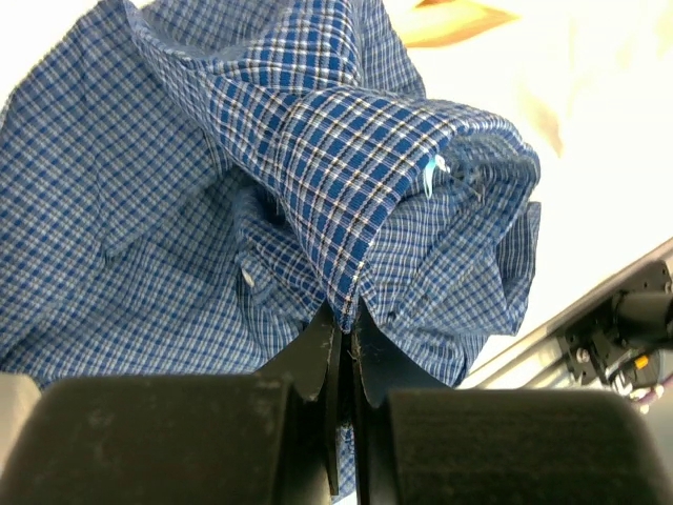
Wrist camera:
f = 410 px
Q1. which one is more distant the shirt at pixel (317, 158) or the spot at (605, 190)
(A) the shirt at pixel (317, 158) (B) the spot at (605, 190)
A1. (B)

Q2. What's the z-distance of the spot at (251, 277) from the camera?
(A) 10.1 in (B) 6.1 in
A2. (A)

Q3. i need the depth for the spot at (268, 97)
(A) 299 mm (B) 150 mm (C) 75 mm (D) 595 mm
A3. (B)

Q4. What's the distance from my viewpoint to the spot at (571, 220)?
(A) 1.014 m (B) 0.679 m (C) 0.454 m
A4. (C)

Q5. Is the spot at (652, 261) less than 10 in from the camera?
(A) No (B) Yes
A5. (A)

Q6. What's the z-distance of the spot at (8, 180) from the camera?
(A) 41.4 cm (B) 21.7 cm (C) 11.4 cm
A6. (B)

